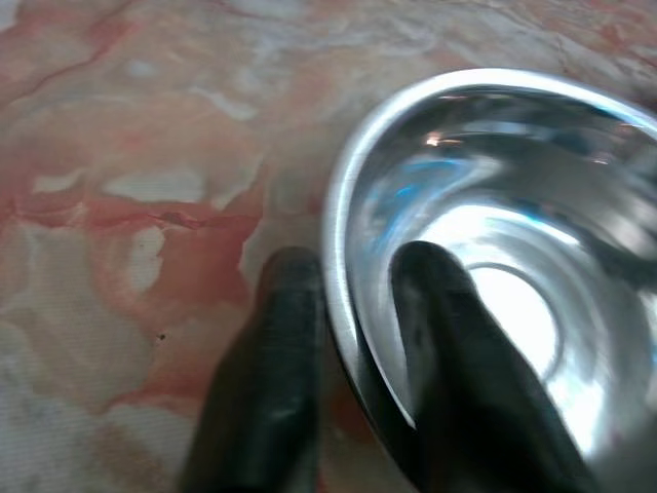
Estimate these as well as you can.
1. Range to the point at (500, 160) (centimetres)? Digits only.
15.6
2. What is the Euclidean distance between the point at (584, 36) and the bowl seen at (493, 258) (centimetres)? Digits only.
23.4
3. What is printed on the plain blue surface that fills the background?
The surface isn't plain blue; it has a marbled pattern of reddish, pinkish and pale grey tones.
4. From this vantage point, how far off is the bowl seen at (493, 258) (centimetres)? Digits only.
16.4
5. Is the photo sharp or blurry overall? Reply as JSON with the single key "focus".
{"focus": "blurry"}
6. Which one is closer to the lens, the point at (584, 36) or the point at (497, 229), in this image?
point at (497, 229)
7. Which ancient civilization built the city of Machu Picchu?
The Inca
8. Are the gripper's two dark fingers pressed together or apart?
The two fingers are apart, with the rim of an object between them.
